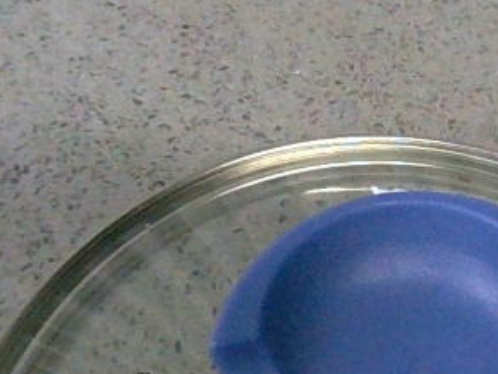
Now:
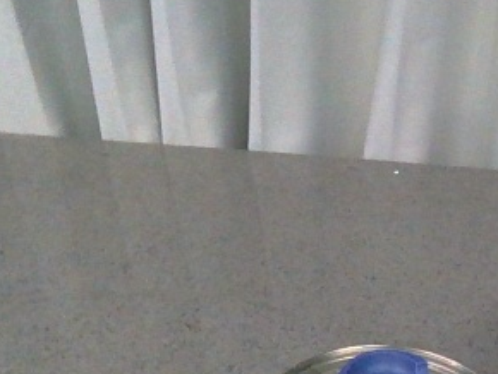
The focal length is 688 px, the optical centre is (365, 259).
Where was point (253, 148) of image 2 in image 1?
out of view
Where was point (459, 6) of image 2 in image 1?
out of view
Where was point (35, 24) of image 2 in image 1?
out of view
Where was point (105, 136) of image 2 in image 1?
out of view
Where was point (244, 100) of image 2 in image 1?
out of view
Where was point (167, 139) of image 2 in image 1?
out of view
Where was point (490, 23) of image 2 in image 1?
out of view
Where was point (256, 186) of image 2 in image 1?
out of view
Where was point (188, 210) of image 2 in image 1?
out of view
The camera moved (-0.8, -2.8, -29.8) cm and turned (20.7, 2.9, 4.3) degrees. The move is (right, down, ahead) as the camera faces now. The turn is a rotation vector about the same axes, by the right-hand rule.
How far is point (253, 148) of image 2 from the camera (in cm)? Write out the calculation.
Same point in image 1: out of view, so can't triangulate
Depth by eye ≈ 76.3 cm
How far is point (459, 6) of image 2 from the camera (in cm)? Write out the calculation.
Same point in image 1: out of view, so can't triangulate
Depth by eye ≈ 66.1 cm
